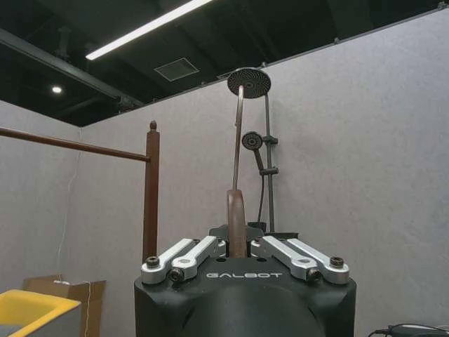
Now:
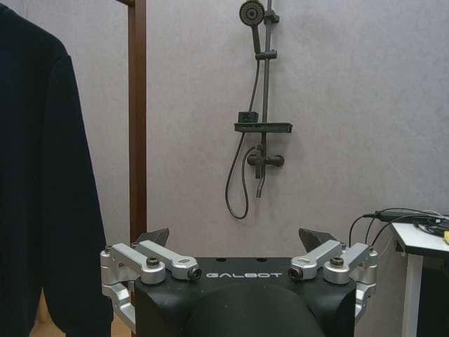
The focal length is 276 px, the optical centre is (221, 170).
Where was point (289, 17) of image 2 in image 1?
[286, 139]
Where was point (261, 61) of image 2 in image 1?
[265, 176]
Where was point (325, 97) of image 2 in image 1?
[326, 206]
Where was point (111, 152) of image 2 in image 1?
[137, 256]
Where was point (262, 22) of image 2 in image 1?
[263, 145]
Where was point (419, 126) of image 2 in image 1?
[419, 232]
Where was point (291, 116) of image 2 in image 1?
[296, 223]
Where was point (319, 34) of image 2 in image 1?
[313, 152]
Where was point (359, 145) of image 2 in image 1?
[364, 252]
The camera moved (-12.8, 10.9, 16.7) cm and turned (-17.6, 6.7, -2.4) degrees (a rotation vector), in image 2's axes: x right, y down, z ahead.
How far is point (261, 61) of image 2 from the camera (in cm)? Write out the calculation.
Same point in image 1: (265, 176)
Lens distortion: small
Corrected for the turn = (265, 176) rotated by (17.6, -6.7, 2.4) degrees = (235, 91)
Disparity in y = 91 − 61 = 30 px
Pixels from centre = 91 − 170 = -79 px
Depth = (focal length × move down − pixels from centre × move ahead) ÷ disparity = (276 × 10.9 − (-79) × 16.7) ÷ 30 = (3008.4 − (-1319.3)) ÷ 30 = 4327.7 ÷ 30 = 144.3 cm
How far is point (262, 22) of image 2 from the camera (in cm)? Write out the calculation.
Same point in image 1: (263, 145)
Lens distortion: small
Corrected for the turn = (263, 145) rotated by (17.6, -6.7, 2.4) degrees = (235, 56)
Disparity in y = 56 − 22 = 34 px
Pixels from centre = 56 − 170 = -114 px
Depth = (focal length × move down − pixels from centre × move ahead) ÷ disparity = (276 × 10.9 − (-114) × 16.7) ÷ 34 = (3008.4 − (-1903.8)) ÷ 34 = 4912.2 ÷ 34 = 144.5 cm
